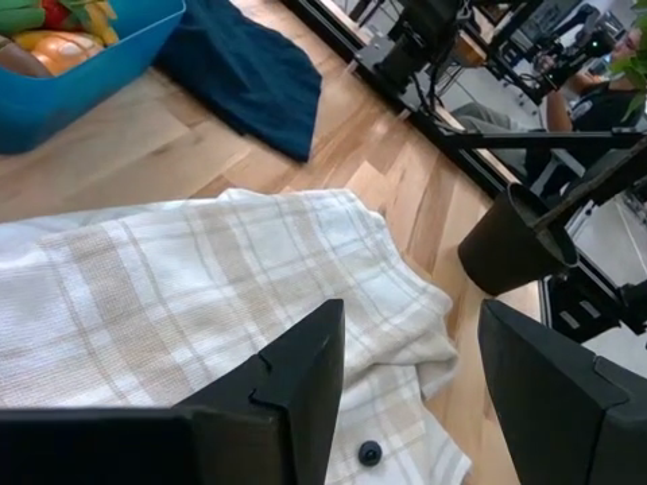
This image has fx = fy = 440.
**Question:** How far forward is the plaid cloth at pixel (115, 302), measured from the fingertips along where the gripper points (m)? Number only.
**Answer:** 0.10

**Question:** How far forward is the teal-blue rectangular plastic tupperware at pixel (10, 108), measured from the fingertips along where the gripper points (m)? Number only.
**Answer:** 0.14

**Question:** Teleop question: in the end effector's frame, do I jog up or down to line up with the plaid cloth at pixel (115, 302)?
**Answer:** down

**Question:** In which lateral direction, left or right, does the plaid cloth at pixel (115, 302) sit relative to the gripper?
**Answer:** left

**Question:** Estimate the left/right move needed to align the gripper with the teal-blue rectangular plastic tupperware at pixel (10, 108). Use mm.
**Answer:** 201 left

